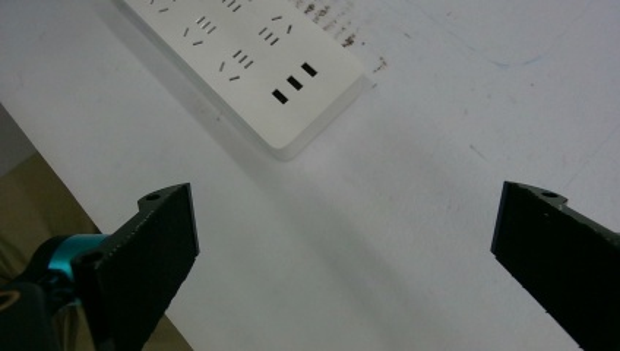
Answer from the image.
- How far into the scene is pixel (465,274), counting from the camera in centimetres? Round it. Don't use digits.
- Twenty-one centimetres.
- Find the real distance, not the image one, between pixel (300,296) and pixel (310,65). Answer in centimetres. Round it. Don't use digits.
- Sixteen centimetres.
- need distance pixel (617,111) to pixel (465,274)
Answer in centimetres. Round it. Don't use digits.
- Sixteen centimetres.
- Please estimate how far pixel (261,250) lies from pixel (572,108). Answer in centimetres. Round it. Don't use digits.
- Twenty-five centimetres.
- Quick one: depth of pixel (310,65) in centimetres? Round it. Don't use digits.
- Twenty-two centimetres.
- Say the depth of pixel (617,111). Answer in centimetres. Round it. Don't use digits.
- Twenty-three centimetres.
